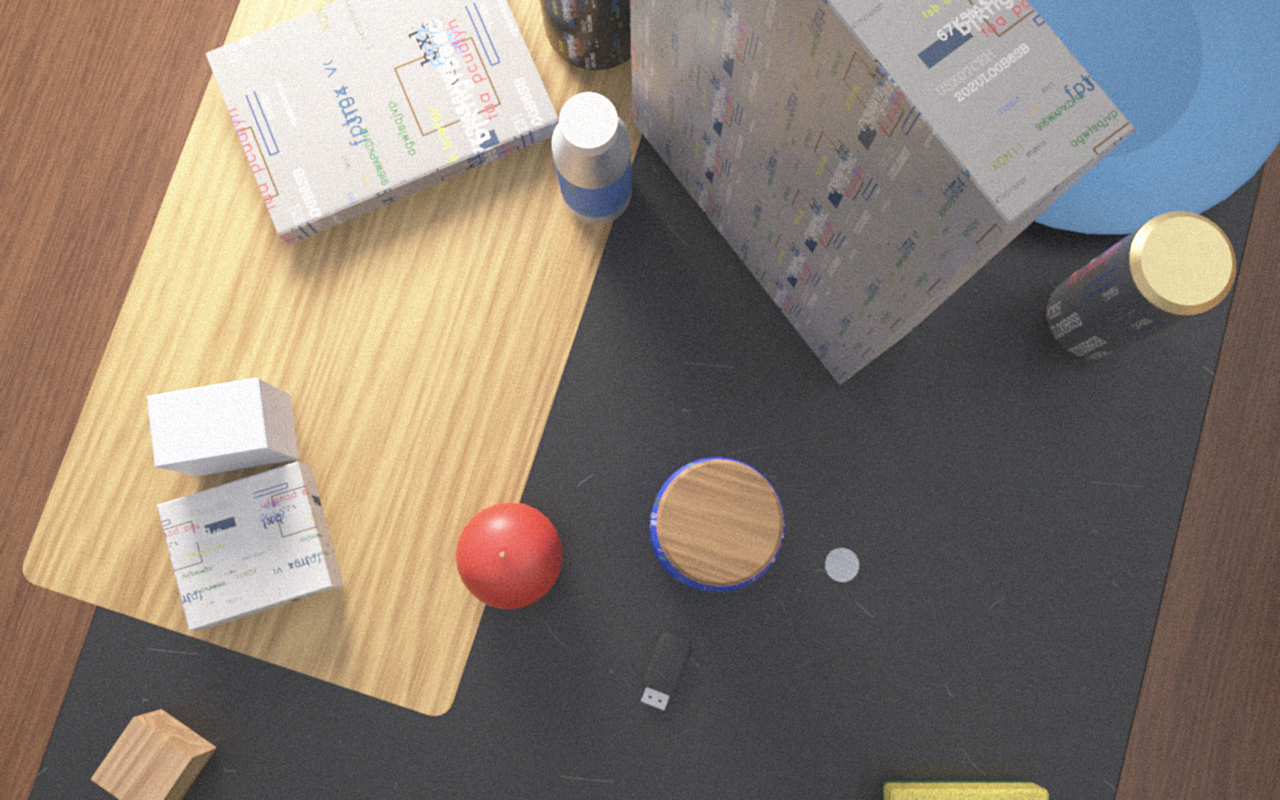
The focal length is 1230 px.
Depth estimate for the jar at (717, 524), please. In centimetres, please. Digits only.
61.9
closer to camera: the coin at (841, 565) or the spot at pixel (843, 69)?
spot at pixel (843, 69)
Depth of the bottle at (592, 159) from the viewer? In centimetres, please. Digits only.
65.2
From where the camera is, is the spot at pixel (1215, 395) the more distant one compared to the spot at pixel (1060, 210)?
yes
